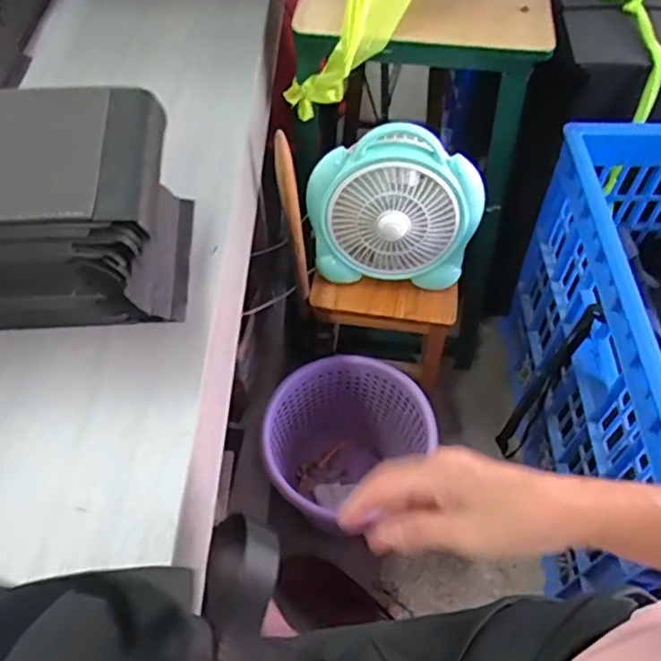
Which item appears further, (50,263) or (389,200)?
(389,200)

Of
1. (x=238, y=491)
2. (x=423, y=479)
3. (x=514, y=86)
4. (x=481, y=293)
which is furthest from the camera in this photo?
(x=481, y=293)

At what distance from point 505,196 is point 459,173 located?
0.880 feet

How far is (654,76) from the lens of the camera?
97.7cm

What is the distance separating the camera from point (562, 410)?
0.98m

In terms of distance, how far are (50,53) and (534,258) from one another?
821 mm

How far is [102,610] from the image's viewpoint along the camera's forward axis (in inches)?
11.25

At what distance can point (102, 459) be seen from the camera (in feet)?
1.53

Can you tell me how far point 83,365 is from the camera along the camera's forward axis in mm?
512

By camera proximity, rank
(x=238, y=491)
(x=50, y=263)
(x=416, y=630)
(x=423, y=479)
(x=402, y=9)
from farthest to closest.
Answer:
(x=238, y=491)
(x=402, y=9)
(x=416, y=630)
(x=50, y=263)
(x=423, y=479)

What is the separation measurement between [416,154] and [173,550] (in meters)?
0.58

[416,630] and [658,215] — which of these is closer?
[416,630]

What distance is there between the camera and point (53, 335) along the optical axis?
1.739 ft

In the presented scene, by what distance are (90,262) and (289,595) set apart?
2.591ft

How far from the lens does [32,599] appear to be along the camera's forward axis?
0.923ft

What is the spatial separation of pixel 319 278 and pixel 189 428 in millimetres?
509

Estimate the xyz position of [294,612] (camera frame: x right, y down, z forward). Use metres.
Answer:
(-0.062, 0.481, 1.048)

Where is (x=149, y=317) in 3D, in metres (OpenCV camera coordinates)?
(-0.155, -0.011, 0.523)

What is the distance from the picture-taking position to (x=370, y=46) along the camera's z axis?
2.572 ft

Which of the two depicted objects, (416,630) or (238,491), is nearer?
(416,630)

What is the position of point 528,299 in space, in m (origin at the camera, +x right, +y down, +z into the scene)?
(0.365, -0.057, 1.130)

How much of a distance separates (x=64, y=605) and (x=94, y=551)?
14.7cm

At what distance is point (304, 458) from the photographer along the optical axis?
1.24 metres
